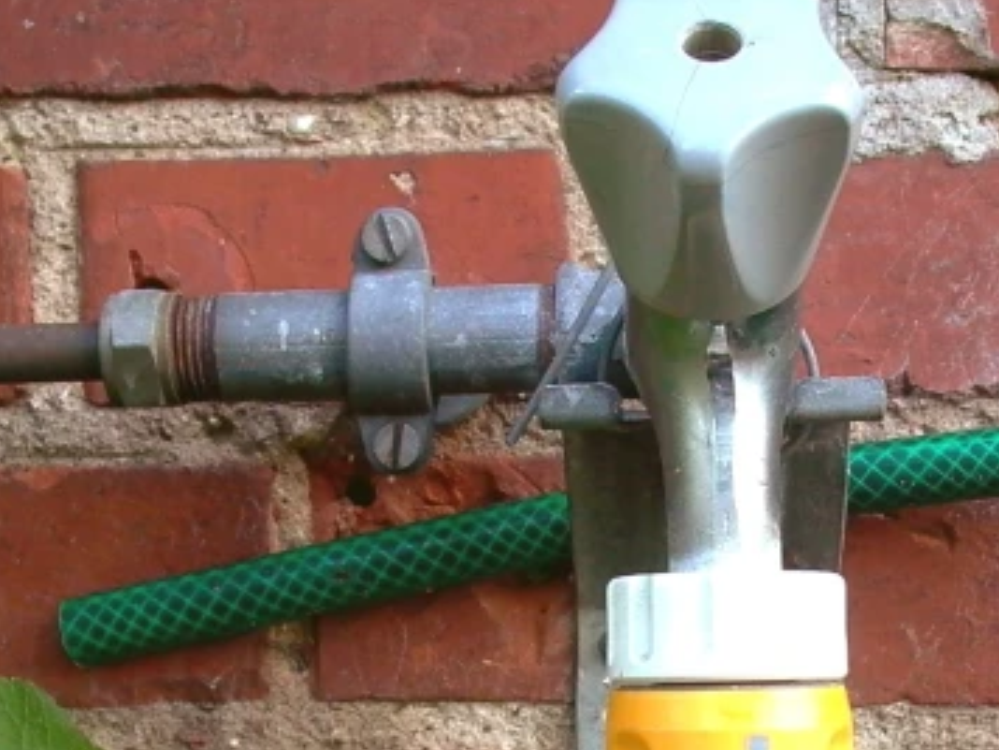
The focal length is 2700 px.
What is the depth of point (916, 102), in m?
0.59
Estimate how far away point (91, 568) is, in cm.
59.8
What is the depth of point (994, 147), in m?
0.60
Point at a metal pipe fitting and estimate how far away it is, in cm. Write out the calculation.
Pixel: (324, 344)
Endpoints: (99, 349), (548, 338)
Size in the image = √((548 - 99)² + (349 - 338)²) = 449 px
True size ≈ 8.7 cm
Distance from the camera = focal length × true size / size in the image = 2700 × 8.7 / 449 = 52.3 cm
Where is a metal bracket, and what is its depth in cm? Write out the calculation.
Pixel: (641, 523)
Endpoints: (579, 613), (876, 383)
Size in the image = √((876 - 579)² + (613 - 383)²) = 376 px
True size ≈ 7.1 cm
Distance from the camera = focal length × true size / size in the image = 2700 × 7.1 / 376 = 51.0 cm
